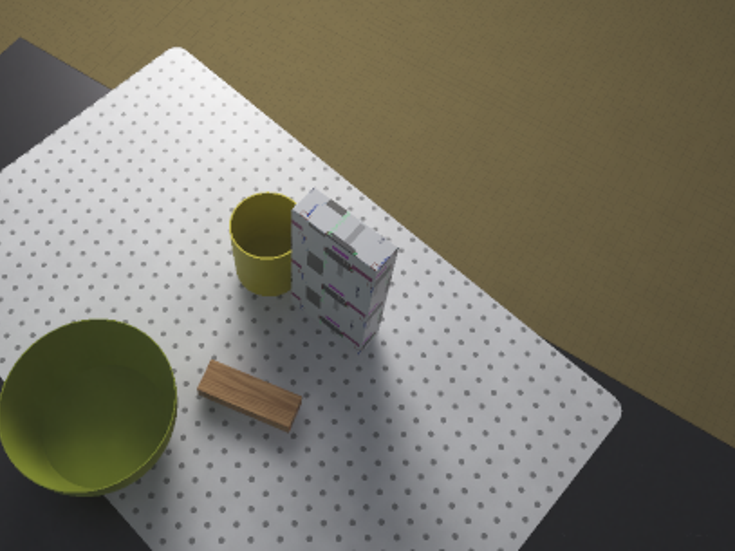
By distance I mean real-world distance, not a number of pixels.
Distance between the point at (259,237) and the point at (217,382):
17 cm
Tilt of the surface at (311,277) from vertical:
0 degrees
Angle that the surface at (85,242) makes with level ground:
0 degrees
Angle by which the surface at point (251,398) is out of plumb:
89 degrees
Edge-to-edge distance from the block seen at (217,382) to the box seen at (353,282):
7 cm
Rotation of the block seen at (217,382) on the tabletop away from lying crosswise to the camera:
21 degrees
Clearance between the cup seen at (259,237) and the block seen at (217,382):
8 cm
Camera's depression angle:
64 degrees
